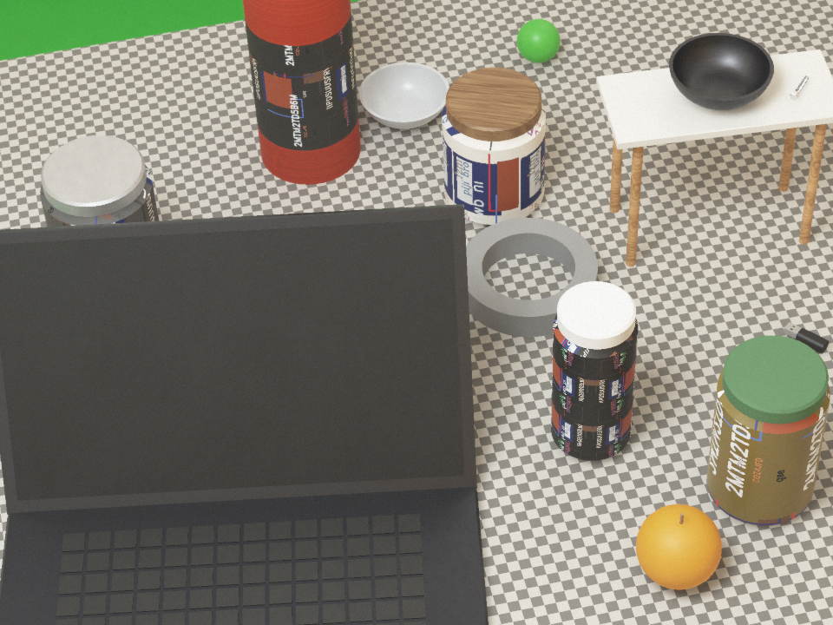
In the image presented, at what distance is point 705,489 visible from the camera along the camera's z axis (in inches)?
60.75

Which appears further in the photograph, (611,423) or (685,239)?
(685,239)

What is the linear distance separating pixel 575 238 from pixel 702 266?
10.8 cm

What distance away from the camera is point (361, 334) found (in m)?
1.500

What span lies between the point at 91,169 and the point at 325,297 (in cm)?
24.1

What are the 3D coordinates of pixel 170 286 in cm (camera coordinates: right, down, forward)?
(-17.8, -1.8, 148.6)

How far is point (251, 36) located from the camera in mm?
1689

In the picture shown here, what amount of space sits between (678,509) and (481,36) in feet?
2.002

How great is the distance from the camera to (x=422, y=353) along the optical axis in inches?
59.25

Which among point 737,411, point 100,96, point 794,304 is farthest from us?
point 100,96

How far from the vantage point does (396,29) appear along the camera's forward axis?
1921 mm

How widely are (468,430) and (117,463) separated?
0.855 feet

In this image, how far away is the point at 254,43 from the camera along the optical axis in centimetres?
168.9

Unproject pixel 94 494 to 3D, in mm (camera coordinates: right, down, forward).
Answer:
(-240, 135, 1530)

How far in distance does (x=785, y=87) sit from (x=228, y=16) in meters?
1.836

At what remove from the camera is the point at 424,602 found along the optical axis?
57.70 inches

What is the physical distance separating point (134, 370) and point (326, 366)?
141 mm

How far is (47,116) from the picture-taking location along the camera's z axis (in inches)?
72.95

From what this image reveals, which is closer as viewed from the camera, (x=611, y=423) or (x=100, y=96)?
(x=611, y=423)

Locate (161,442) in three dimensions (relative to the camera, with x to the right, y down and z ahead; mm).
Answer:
(-188, 96, 1520)

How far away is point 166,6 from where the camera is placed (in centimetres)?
336.3

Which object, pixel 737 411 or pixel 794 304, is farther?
pixel 794 304

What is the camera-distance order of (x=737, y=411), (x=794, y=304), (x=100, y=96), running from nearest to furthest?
(x=737, y=411)
(x=794, y=304)
(x=100, y=96)
